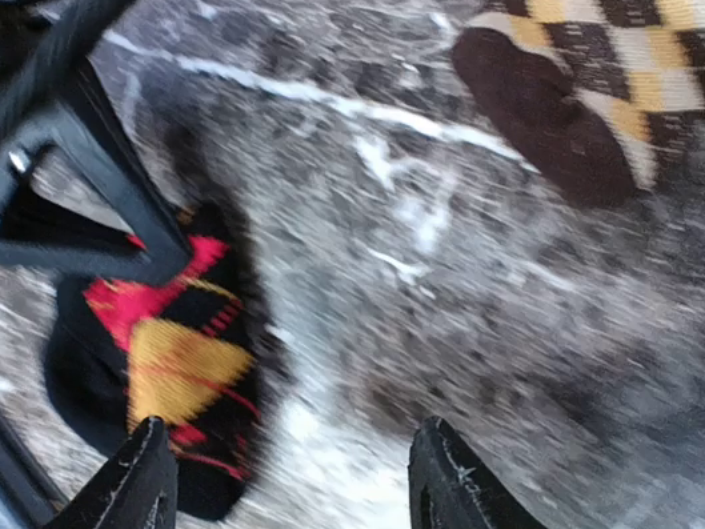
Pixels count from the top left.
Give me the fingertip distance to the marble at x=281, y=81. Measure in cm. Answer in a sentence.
The gap from the gripper tips to the marble at x=281, y=81 is around 13 centimeters.
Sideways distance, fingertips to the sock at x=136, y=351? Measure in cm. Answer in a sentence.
The side-to-side move that centers the gripper on the sock at x=136, y=351 is 5 centimeters left.
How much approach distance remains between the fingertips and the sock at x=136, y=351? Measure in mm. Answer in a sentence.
Projected onto the approach axis, the distance from the fingertips to the sock at x=136, y=351 comes to 44 millimeters.
